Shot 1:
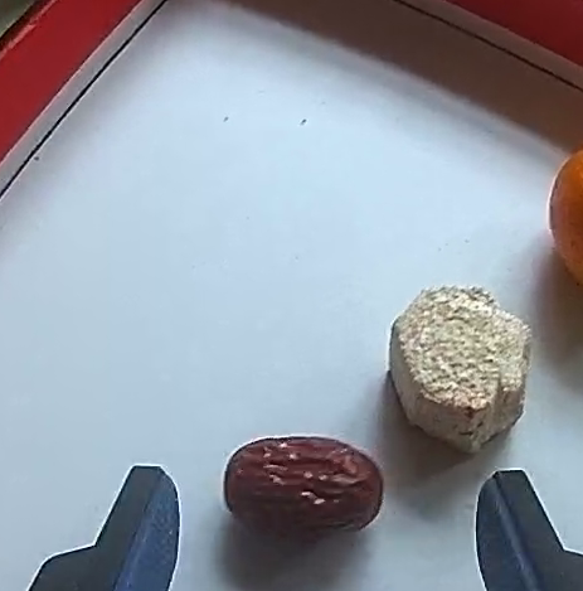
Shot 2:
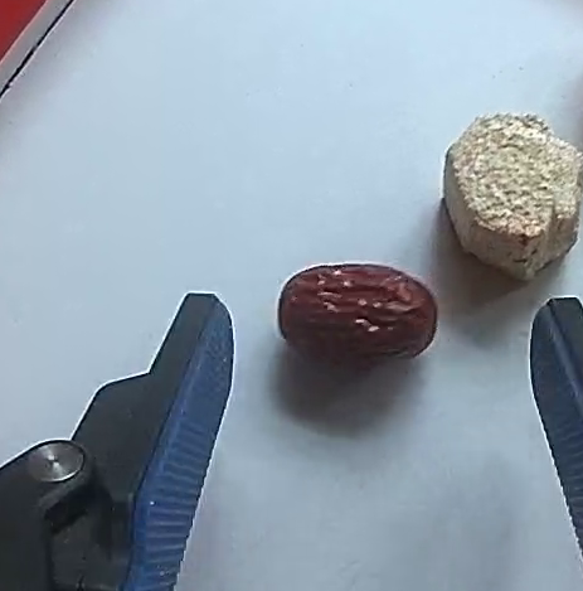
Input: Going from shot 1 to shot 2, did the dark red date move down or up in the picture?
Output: up
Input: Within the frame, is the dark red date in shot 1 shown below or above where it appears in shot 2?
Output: below
